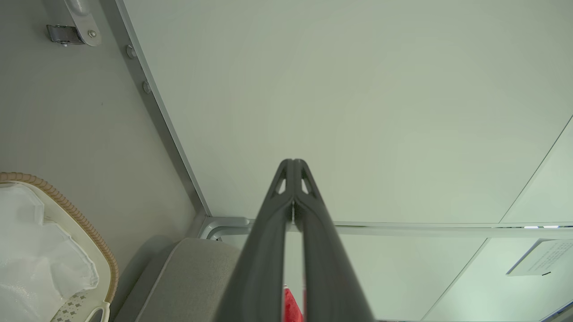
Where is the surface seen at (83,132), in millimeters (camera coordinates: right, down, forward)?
(-462, -46, 469)

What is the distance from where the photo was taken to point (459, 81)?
19.45 inches

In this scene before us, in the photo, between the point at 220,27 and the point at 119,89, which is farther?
the point at 119,89

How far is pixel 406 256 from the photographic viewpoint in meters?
0.936

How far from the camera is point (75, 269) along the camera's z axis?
36.4 centimetres

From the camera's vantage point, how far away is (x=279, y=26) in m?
0.483

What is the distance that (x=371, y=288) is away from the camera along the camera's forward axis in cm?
112.8

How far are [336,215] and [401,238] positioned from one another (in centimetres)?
28.3

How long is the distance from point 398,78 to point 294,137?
1.007ft

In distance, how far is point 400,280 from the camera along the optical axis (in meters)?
1.057

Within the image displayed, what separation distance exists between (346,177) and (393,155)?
6.32 inches

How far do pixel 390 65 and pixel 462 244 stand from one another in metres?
0.817

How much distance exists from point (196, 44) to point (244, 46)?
0.119 m

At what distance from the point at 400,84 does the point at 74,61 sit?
740mm

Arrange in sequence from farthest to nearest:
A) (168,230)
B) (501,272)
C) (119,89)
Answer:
(501,272) > (168,230) > (119,89)

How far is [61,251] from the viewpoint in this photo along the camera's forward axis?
347mm

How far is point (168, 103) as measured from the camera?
624 millimetres

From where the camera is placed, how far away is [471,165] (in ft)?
2.053

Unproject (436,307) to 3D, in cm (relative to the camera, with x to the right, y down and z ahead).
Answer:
(83.5, 88.1, 118.0)

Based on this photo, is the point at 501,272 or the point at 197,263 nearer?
the point at 197,263

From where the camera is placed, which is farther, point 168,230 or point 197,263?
point 168,230

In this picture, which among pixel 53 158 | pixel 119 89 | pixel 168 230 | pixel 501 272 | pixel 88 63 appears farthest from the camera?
pixel 501 272

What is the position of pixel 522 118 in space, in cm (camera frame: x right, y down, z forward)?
(58.7, -8.5, 52.0)
